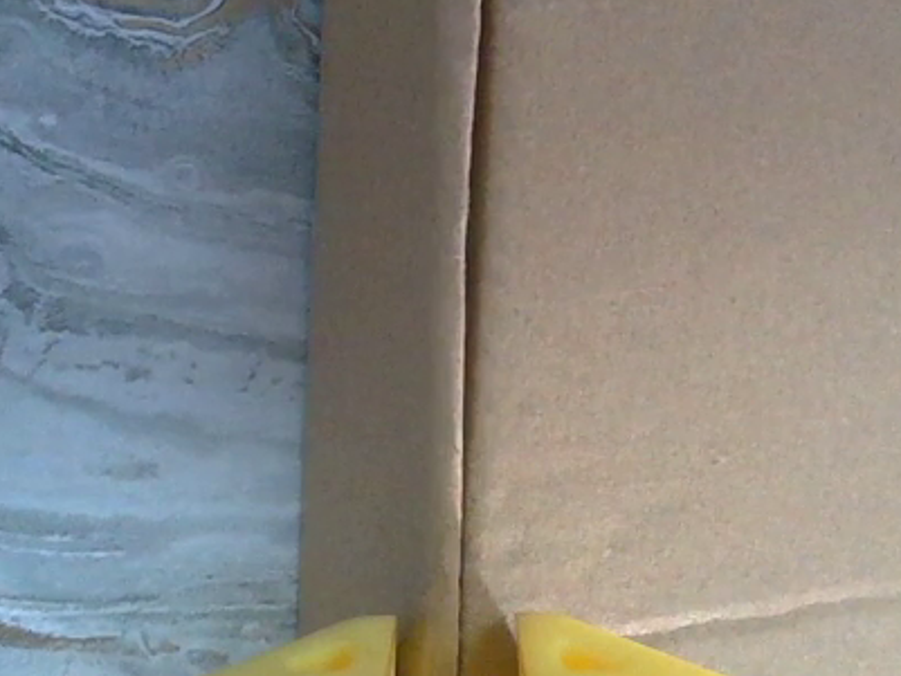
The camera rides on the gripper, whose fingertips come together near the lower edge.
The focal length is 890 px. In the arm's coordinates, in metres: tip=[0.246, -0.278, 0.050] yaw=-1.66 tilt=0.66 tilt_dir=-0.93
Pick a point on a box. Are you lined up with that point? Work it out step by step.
Box: at (729, 349)
Going straight down, the gripper lands at: (450, 665)
Offset right in the image ~ 0.036 m
Offset up in the image ~ 0.032 m
Image right, in the arm's axes = (cos(yaw), sin(yaw)) = (cos(-1.66), sin(-1.66)) = (-0.089, -0.996)
Image up, in the arm's axes = (-sin(yaw), cos(yaw)) = (0.996, -0.089)
Move = offset right * image right + offset up * image up = 0.036 * (-0.089, -0.996) + 0.032 * (0.996, -0.089) = (0.029, -0.039) m
Target = tip + move = (0.246, -0.278) + (0.029, -0.039) = (0.275, -0.317) m
Distance to move = sqrt(0.029**2 + (-0.039)**2) = 0.049 m
Lined up (within 0.02 m)? 0.049 >= 0.02, so no
